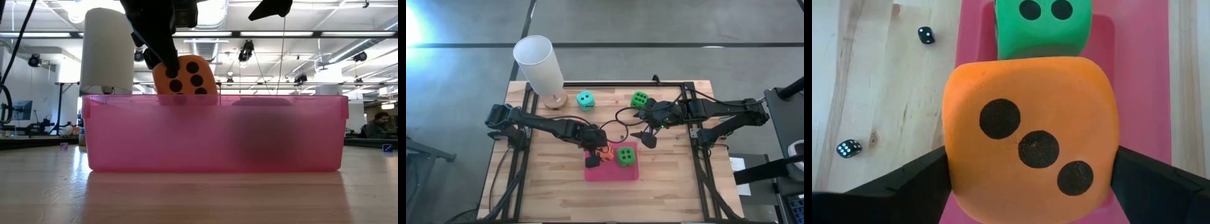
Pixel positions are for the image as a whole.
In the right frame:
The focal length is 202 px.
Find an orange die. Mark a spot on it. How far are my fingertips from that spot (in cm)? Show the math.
Where the fingertips would meet: at (1031, 149), depth ≈ 11.0 cm
Orange die: at (1030, 140), depth ≈ 8.4 cm
Forward = object depth - fingertip depth = 8.4 - 11.0 = -2.6 cm
Right of the fingertips ≈ -0.3 cm
Down from the fingertips ≈ -0.8 cm
Distance = sqrt(forward^2 + right^2 + down^2) = sqrt((-2.6)^2 + (-0.3)^2 + (-0.8)^2) = 2.7 cm
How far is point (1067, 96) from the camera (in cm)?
8.1
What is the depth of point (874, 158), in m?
0.208
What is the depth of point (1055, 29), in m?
0.156
